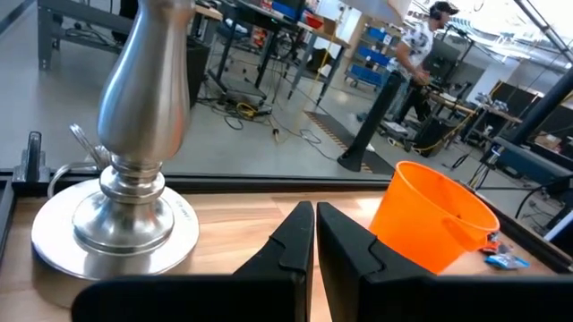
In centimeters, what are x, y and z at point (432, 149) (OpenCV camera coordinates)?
(203.8, -19.6, 409.2)

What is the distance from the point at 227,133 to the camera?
252.4cm

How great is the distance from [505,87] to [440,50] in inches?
45.15

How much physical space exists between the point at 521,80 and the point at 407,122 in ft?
5.29

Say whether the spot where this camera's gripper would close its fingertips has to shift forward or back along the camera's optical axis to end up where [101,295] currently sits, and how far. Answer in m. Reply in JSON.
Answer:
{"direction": "back", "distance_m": 0.074}

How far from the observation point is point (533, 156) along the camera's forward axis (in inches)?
37.92

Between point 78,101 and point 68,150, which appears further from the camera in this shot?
point 78,101

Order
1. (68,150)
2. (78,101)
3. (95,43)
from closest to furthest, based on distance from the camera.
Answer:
(68,150)
(78,101)
(95,43)

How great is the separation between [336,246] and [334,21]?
345.2cm

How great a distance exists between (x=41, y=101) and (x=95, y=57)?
3.677 ft

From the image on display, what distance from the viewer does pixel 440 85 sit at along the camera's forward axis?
13.721 feet

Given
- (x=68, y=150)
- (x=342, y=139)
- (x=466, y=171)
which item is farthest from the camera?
(x=466, y=171)

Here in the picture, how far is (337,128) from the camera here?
379.5 cm

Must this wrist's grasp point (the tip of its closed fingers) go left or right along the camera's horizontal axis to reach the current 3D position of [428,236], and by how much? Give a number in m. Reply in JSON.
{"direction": "right", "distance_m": 0.158}

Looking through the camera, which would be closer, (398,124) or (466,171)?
(466,171)

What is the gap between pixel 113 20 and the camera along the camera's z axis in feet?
6.95

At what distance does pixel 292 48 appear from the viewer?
4025 millimetres

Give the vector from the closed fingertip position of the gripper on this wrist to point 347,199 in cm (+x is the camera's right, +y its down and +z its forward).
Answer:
(9.2, 4.4, 39.7)

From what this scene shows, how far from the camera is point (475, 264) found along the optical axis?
481 millimetres

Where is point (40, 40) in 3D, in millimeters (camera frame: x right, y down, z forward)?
(-1809, -897, 2092)

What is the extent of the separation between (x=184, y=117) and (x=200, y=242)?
6.00 inches

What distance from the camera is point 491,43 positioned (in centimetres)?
419.6

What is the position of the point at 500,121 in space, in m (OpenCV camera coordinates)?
(3.334, -0.671, 4.536)

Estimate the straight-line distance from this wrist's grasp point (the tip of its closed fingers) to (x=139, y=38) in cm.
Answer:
15.5

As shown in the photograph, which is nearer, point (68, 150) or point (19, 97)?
point (68, 150)

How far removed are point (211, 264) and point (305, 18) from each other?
10.468 ft

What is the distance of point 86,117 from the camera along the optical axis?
1.90 metres
